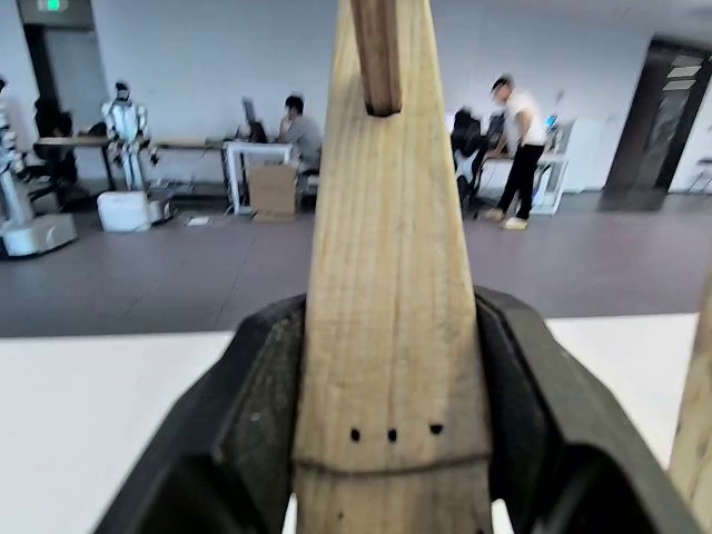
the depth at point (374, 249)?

0.086 m.

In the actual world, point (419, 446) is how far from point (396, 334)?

It comes to 0.023 m.

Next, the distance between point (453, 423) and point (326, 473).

They're about 0.028 m apart.

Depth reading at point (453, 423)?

Roughly 0.068 m from the viewpoint.

